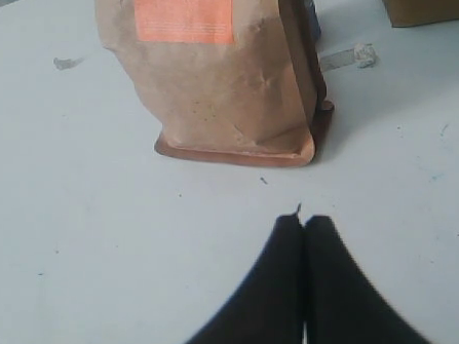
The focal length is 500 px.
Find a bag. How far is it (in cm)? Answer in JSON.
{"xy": [201, 15], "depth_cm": 25.1}
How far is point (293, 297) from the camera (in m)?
0.083
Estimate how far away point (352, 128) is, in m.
0.345
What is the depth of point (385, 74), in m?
0.387
